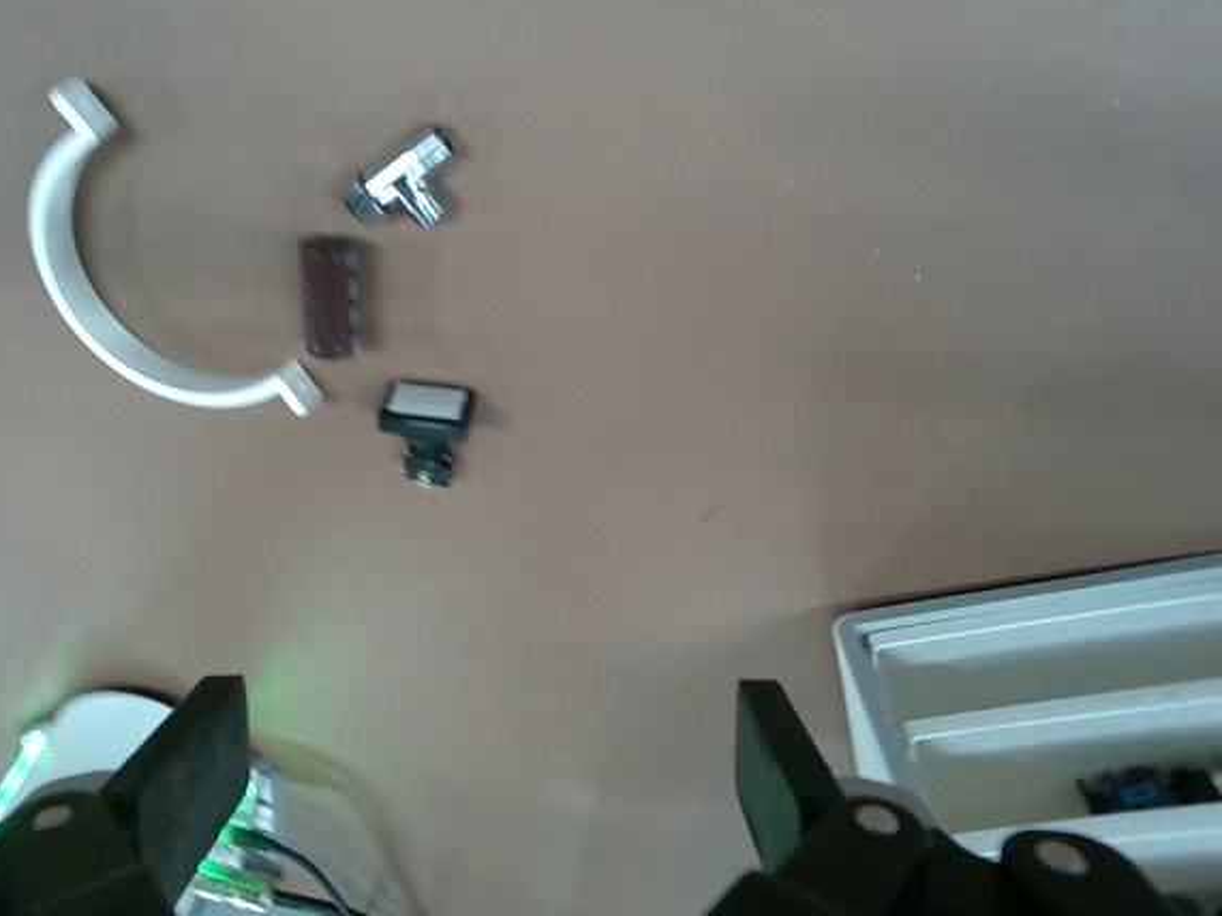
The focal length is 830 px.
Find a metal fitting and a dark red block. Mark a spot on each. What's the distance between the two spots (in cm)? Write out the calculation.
Metal fitting: pixel (407, 180), depth ≈ 40.1 cm
Dark red block: pixel (334, 296), depth ≈ 43.1 cm
Gap across the image ≈ 6.7 cm
Depth gap = 43.1 - 40.1 = 3.0 cm
Distance = sqrt(gap across the image^2 + depth gap^2) = sqrt(6.7^2 + 3.0^2) = 7.3 cm
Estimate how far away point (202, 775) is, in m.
0.132
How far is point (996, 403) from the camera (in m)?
0.448
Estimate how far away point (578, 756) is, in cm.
61.7
